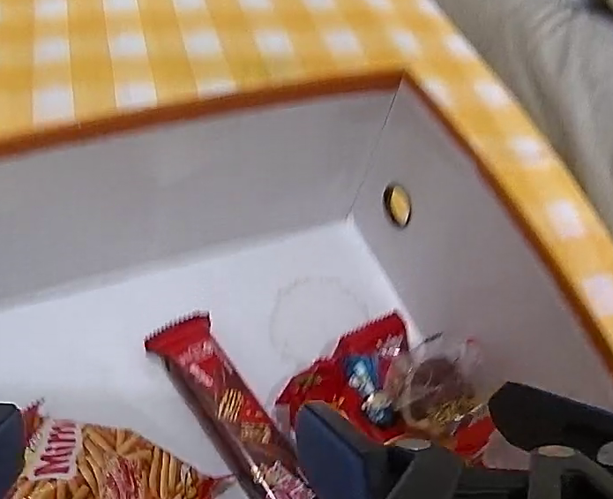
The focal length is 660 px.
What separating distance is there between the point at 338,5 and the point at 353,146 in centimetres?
25.1

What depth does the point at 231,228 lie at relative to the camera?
340mm

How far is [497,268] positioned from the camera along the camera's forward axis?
28.4cm

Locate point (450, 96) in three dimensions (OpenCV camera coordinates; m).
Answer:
(0.113, -0.114, 0.487)

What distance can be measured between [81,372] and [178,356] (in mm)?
48

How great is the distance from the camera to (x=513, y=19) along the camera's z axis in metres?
0.68

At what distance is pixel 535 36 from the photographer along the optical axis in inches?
26.08

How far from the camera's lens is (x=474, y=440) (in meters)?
0.26

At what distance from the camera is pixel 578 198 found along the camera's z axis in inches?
17.90

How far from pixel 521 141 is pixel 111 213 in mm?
321

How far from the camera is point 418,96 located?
301 millimetres

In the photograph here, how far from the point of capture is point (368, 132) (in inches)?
12.87

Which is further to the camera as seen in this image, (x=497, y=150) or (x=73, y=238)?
(x=497, y=150)

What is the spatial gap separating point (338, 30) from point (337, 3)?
4.1 centimetres

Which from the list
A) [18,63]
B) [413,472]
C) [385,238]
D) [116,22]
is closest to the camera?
[413,472]

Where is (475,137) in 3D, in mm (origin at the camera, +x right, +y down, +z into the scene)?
(125, -80, 464)

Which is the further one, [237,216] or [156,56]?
[156,56]

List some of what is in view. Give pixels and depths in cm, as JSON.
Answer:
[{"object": "beige sofa", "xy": [554, 41], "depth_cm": 65.0}, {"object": "yellow-white checked tablecloth", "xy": [69, 41], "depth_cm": 43.8}]
